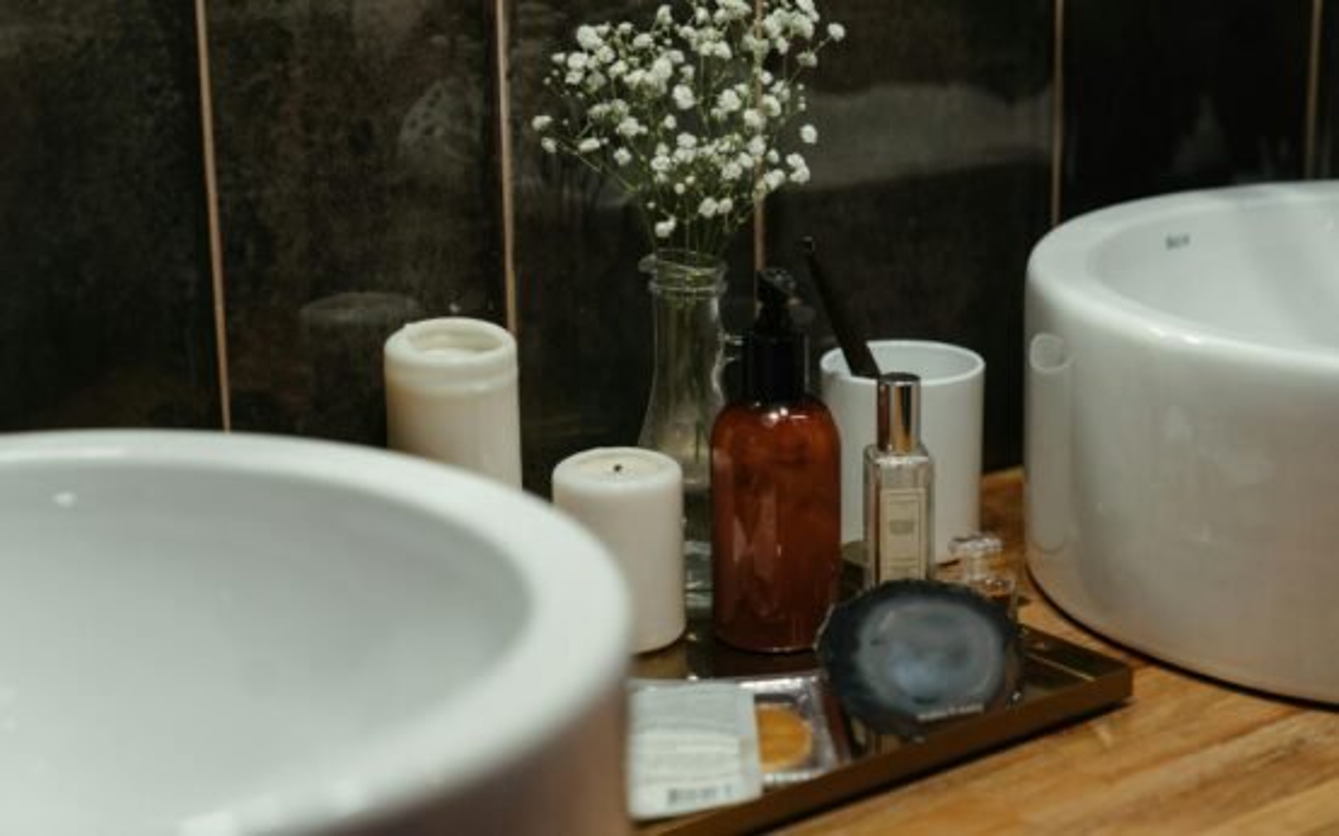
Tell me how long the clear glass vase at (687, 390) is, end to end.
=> 0.6 feet
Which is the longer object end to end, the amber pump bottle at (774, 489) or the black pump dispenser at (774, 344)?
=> the amber pump bottle
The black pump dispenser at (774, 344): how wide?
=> 0.1 feet
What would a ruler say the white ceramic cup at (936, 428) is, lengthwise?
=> 0.4 feet
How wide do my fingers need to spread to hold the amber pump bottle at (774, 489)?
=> 0.2 feet
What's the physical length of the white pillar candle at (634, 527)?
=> 0.3 feet
